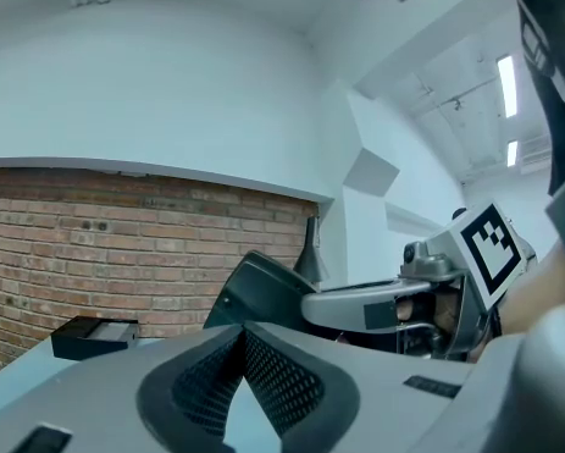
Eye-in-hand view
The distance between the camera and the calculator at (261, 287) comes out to 159mm.
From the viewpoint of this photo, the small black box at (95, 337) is 305mm away.
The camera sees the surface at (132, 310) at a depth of 501mm.
